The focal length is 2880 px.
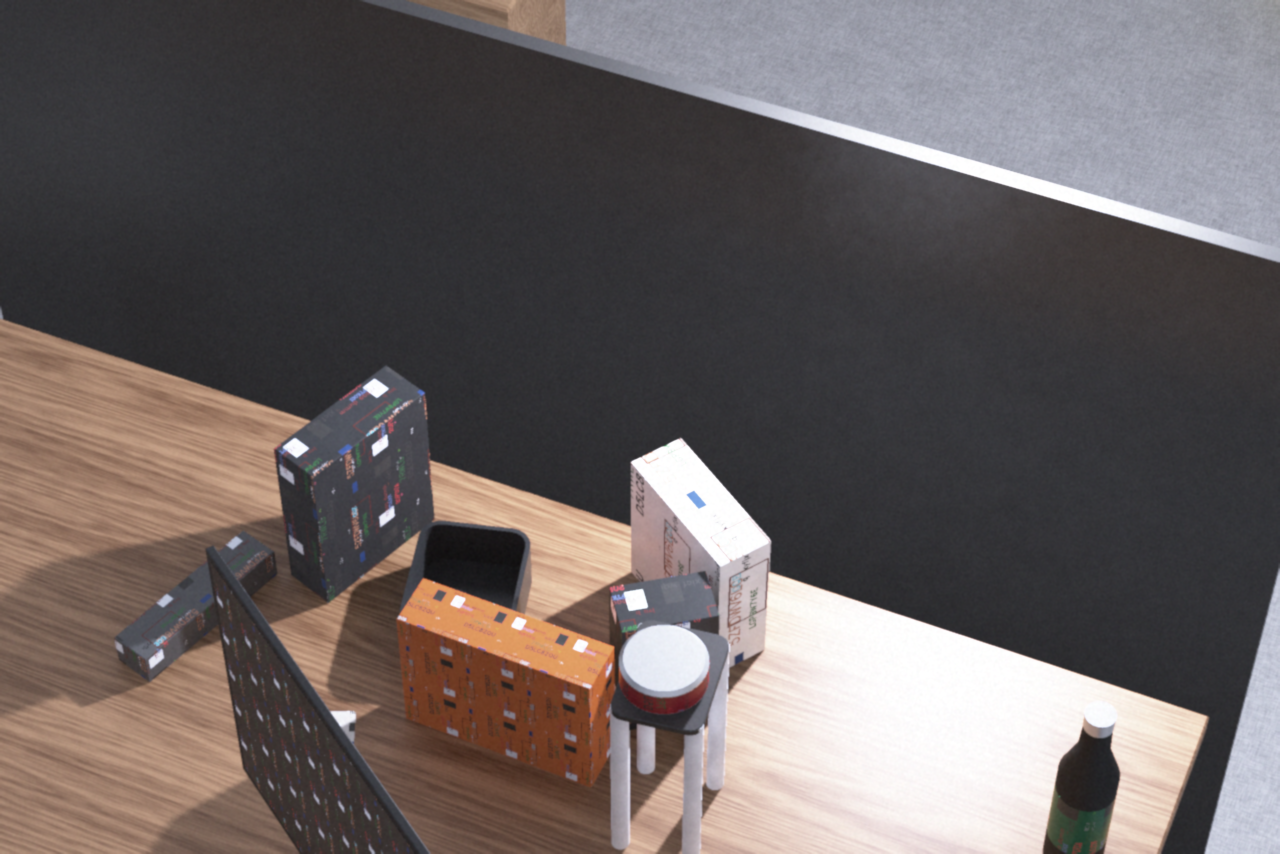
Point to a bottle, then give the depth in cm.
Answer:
(1085,788), 273.6 cm

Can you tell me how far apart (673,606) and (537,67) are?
0.65 m

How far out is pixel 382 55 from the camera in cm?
322.1

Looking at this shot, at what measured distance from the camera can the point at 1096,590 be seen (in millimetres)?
3364

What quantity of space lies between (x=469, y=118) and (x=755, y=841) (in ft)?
2.94

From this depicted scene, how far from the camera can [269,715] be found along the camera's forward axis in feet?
8.53

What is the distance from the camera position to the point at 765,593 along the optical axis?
2.96 metres

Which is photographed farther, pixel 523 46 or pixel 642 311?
pixel 642 311

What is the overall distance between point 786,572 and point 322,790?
1145mm

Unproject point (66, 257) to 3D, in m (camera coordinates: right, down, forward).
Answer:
(-0.743, -0.220, 3.727)

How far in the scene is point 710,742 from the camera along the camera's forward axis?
9.370ft

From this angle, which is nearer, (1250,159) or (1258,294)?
(1258,294)

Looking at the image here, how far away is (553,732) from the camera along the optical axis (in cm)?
287.1

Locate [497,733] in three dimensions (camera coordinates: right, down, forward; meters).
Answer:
(-0.144, 0.311, 2.917)

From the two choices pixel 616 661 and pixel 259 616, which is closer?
pixel 259 616

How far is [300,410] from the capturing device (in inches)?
147.79

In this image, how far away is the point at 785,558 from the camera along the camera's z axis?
11.675 ft

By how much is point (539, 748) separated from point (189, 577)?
0.43 m
